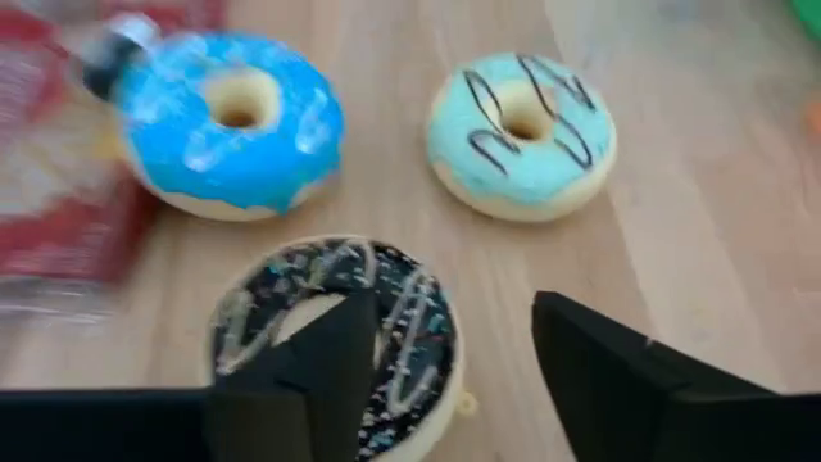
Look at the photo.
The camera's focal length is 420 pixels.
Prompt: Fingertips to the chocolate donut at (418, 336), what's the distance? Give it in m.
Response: 0.025 meters

